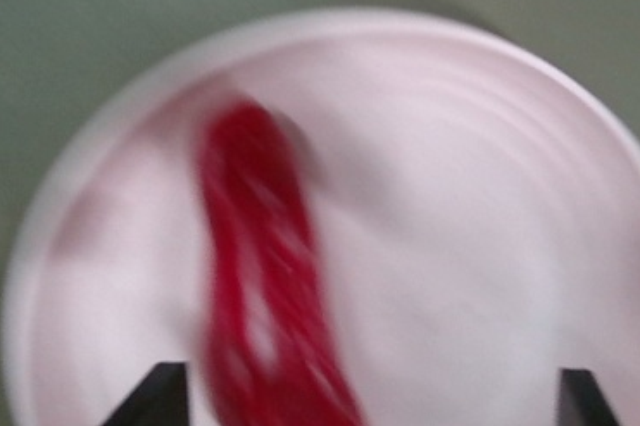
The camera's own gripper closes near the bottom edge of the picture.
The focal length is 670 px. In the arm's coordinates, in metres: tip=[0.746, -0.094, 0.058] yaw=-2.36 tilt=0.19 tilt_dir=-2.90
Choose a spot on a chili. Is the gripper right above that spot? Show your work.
Chili: pixel (282, 342)
Where the gripper would land: (358, 329)
Error right in the picture ≈ -0.022 m
Error up in the picture ≈ 0.008 m
Picture right, in the arm's axes = (cos(yaw), sin(yaw)) = (cos(-2.36), sin(-2.36)) = (-0.710, -0.704)
Picture up, in the arm's axes = (-sin(yaw), cos(yaw)) = (0.704, -0.710)
Move = error right * picture right + error up * picture up = -0.022 * (-0.710, -0.704) + 0.008 * (0.704, -0.710) = (0.021, 0.010) m
Target = tip + move = (0.746, -0.094) + (0.021, 0.010) = (0.767, -0.084) m
Length of the move = sqrt(0.021^2 + 0.010^2) = 0.023 m
Lined up (within 0.02 m)? 0.023 >= 0.02, so no
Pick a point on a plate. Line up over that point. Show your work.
Plate: pixel (513, 252)
Where the gripper would land: (358, 329)
Error right in the picture ≈ 0.050 m
Error up in the picture ≈ 0.022 m
Picture right, in the arm's axes = (cos(yaw), sin(yaw)) = (cos(-2.36), sin(-2.36)) = (-0.710, -0.704)
Picture up, in the arm's axes = (-sin(yaw), cos(yaw)) = (0.704, -0.710)
Move = error right * picture right + error up * picture up = 0.050 * (-0.710, -0.704) + 0.022 * (0.704, -0.710) = (-0.020, -0.051) m
Target = tip + move = (0.746, -0.094) + (-0.020, -0.051) = (0.726, -0.145) m
Length of the move = sqrt((-0.020)^2 + (-0.051)^2) = 0.055 m
Lined up to begin with (within 0.02 m)? 0.055 >= 0.02, so no
